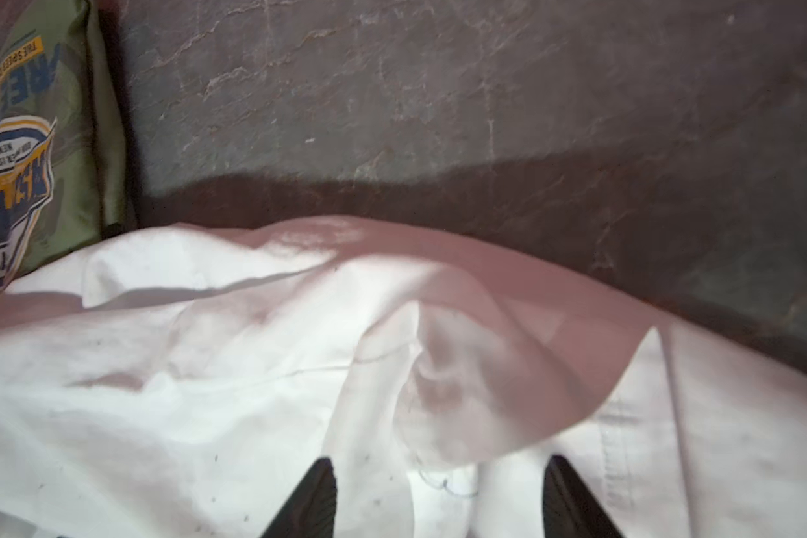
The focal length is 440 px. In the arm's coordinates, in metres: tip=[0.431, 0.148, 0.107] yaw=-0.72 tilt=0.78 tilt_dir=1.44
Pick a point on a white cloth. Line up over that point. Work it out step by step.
White cloth: at (126, 410)
Spot straight below the gripper: (539, 408)
Offset right in the image ≈ -0.197 m
Offset up in the image ≈ -0.010 m
Image right, in the arm's axes = (cos(yaw), sin(yaw)) = (cos(-0.72), sin(-0.72)) = (0.752, -0.659)
Image up, in the arm's axes = (-sin(yaw), cos(yaw)) = (0.659, 0.752)
Move = offset right · image right + offset up · image up = -0.197 · (0.752, -0.659) + (-0.010) · (0.659, 0.752) = (-0.155, 0.122) m
Goal = tip + move = (0.431, 0.148) + (-0.155, 0.122) = (0.276, 0.270) m
Distance to move = √((-0.155)² + 0.122²) = 0.197 m
Lined up to begin with (within 0.02 m)? 0.197 ≥ 0.02, so no
